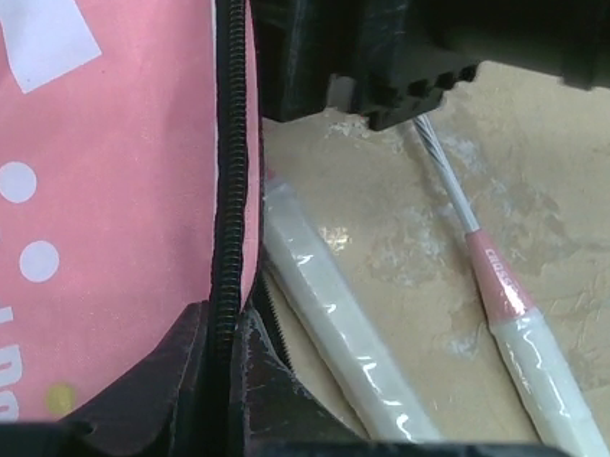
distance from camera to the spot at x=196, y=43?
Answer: Roughly 157 millimetres from the viewpoint.
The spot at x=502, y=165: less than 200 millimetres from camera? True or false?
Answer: False.
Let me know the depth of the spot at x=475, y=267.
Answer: The spot at x=475, y=267 sits about 280 millimetres away.
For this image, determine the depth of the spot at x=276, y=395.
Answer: About 87 millimetres from the camera.
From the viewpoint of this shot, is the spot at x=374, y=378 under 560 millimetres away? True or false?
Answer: True.
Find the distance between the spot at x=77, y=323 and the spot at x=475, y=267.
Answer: I'd say 193 millimetres.
